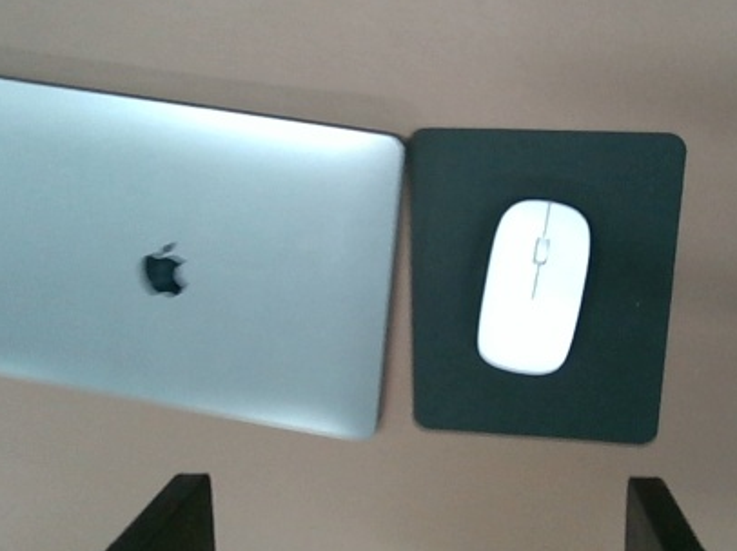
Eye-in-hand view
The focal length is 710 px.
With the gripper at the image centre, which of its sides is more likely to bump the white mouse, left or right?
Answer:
right
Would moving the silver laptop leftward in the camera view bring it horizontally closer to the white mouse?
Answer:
no
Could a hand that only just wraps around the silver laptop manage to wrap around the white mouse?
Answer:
yes
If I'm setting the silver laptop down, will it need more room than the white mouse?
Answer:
yes
